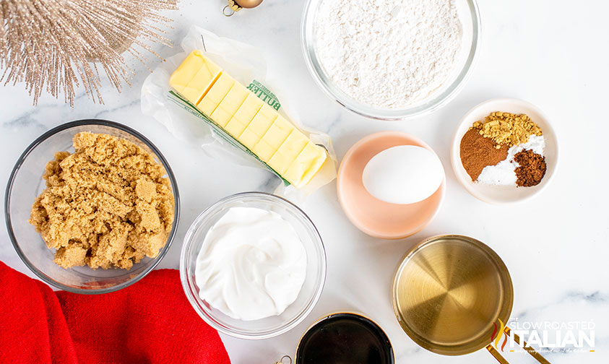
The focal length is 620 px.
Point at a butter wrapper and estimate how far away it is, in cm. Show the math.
Location: (205, 127)
Opposite edges: (163, 62), (334, 179)
Apparent size = sqrt((334 - 163)^2 + (179 - 62)^2) = 207 px
Physical size ≈ 15.1 cm
Distance = focal length * physical size / apparent size = 620 * 15.1 / 207 = 45.2 cm
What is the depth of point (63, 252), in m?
0.408
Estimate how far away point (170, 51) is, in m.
0.451
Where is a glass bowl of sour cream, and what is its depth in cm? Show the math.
Location: (252, 266)
Opposite edges: (246, 192), (259, 338)
Apparent size = sqrt((259 - 246)^2 + (338 - 192)^2) = 147 px
Physical size ≈ 10.3 cm
Distance = focal length * physical size / apparent size = 620 * 10.3 / 147 = 43.4 cm
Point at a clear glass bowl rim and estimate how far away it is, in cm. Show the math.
Location: (85, 124)
Opposite edges: (13, 245), (167, 163)
Apparent size = sqrt((167 - 13)^2 + (245 - 163)^2) = 174 px
Physical size ≈ 11.8 cm
Distance = focal length * physical size / apparent size = 620 * 11.8 / 174 = 42.0 cm
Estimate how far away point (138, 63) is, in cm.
45.1
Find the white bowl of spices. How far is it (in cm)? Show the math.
Location: (504, 151)
Opposite edges: (452, 166), (555, 136)
Apparent size = sqrt((555 - 452)^2 + (166 - 136)^2) = 107 px
Physical size ≈ 7.8 cm
Distance = focal length * physical size / apparent size = 620 * 7.8 / 107 = 45.2 cm
